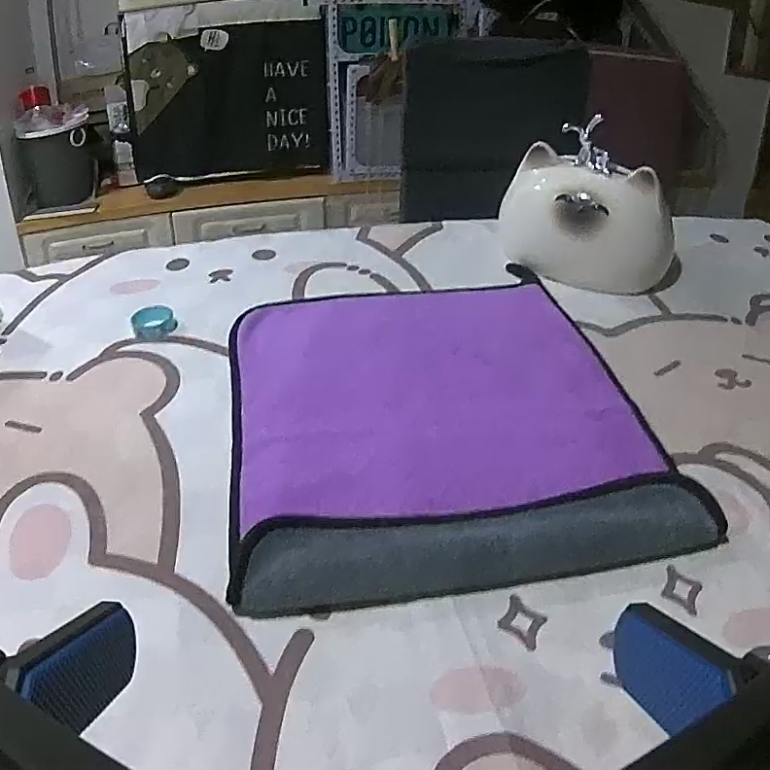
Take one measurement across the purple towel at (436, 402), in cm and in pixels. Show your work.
Physical size ≈ 29.1 cm
Edge pixels: (237, 423), (618, 384)
Size in pixels = √((618 - 237)² + (423 - 384)²) = 383 px
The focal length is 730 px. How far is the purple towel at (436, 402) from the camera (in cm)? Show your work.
Distance from the camera = focal length × physical size / size in pixels = 730 × 29.1 / 383 = 55.5 cm
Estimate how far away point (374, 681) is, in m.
0.358
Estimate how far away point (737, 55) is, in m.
2.072
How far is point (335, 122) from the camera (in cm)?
208.1
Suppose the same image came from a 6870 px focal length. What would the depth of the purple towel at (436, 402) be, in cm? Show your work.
Distance from the camera = focal length × physical size / size in pixels = 6870 × 29.1 / 383 = 522.0 cm
